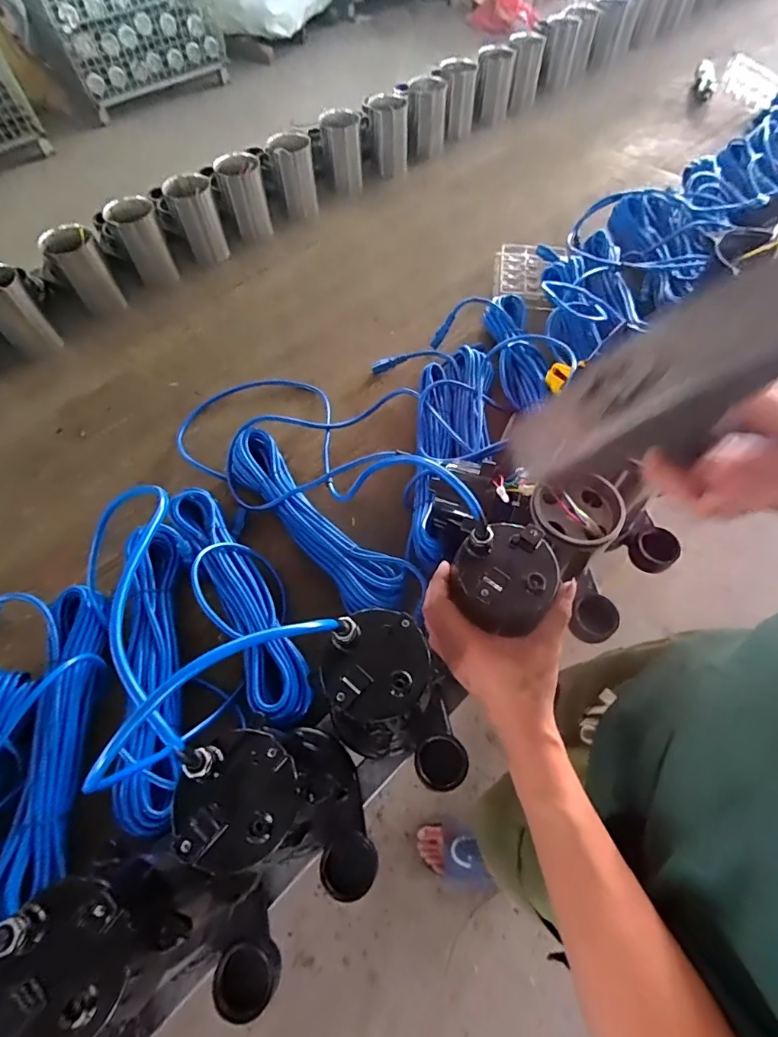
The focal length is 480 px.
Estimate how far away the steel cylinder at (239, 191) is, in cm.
101.1
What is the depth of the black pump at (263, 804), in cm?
39.4
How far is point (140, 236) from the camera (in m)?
0.896
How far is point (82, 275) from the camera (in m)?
0.854
